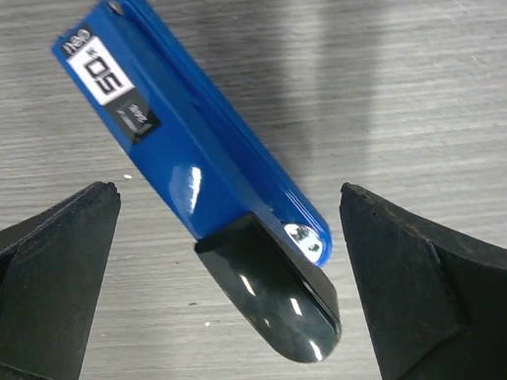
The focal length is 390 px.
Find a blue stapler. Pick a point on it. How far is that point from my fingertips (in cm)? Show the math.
Where the fingertips would meet: at (227, 193), depth ~ 14.9 cm
Blue stapler: at (186, 139), depth ~ 12.3 cm
Ahead = object depth - fingertip depth = 12.3 - 14.9 = -2.6 cm
Right of the fingertips ~ -1.2 cm
Down from the fingertips ~ -2.0 cm
Total distance = sqrt(ahead**2 + right**2 + down**2) = sqrt((-2.6)**2 + (-1.2)**2 + (-2.0)**2) = 3.5 cm
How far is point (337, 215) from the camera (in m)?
0.18
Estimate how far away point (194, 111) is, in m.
0.13
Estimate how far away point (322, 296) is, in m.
0.13
